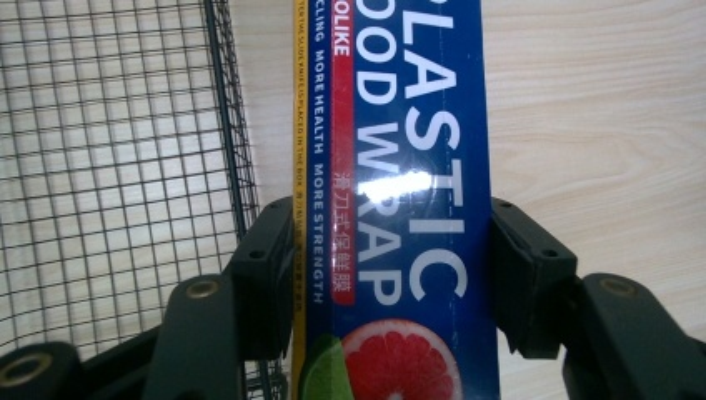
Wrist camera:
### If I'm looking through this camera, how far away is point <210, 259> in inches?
about 8.9 inches

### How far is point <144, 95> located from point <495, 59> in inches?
about 9.1 inches

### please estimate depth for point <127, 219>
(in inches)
about 8.6 inches

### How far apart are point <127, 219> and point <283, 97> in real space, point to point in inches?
about 4.8 inches

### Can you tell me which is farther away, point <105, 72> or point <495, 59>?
point <495, 59>

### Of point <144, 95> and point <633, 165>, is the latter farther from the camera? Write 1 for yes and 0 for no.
1

